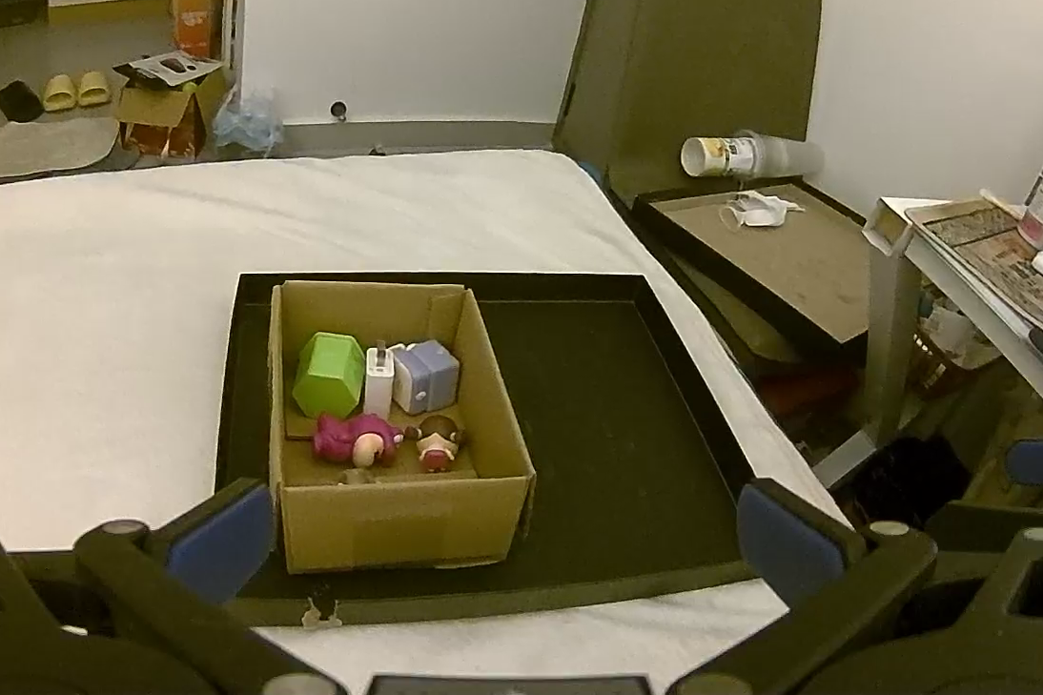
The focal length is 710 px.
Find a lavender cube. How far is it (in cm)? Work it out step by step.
Pixel: (430, 378)
Edges: (395, 382), (459, 371)
Size in pixels = sqrt((459 - 395)^2 + (382 - 371)^2) = 65 px
True size: about 5.1 cm
Distance from the camera = focal length * true size / size in pixels = 710 * 5.1 / 65 = 55.7 cm
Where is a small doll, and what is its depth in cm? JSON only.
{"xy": [438, 442], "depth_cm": 51.5}
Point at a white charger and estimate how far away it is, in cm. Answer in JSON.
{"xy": [380, 378], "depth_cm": 52.2}
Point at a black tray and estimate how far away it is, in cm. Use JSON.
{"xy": [614, 442], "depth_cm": 58.9}
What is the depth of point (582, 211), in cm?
86.4
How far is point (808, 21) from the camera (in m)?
1.07
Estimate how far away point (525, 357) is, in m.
0.65
